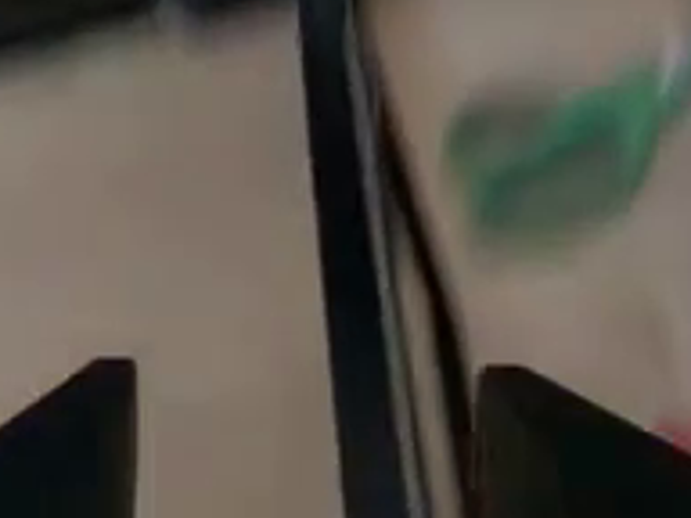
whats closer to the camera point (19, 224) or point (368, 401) point (368, 401)
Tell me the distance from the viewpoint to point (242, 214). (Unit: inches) approximately 10.6 inches
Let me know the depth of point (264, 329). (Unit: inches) approximately 9.7 inches
